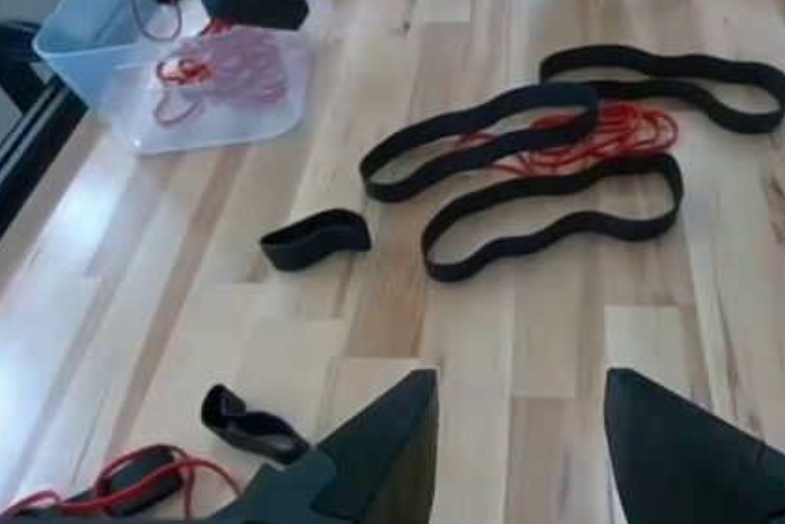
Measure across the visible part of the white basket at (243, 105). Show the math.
Real span ≈ 15.4 cm
Edge pixels: (56, 10), (289, 127)
Apparent span = √((289 - 56)² + (127 - 10)²) = 261 px
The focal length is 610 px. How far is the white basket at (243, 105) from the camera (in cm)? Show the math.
Depth = focal length · real span / apparent span = 610 · 15.4 / 261 = 36.0 cm
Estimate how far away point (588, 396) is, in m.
0.268
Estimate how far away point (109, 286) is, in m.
0.336
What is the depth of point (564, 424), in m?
0.262
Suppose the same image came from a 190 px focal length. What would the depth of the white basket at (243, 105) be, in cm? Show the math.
Depth = focal length · real span / apparent span = 190 · 15.4 / 261 = 11.2 cm
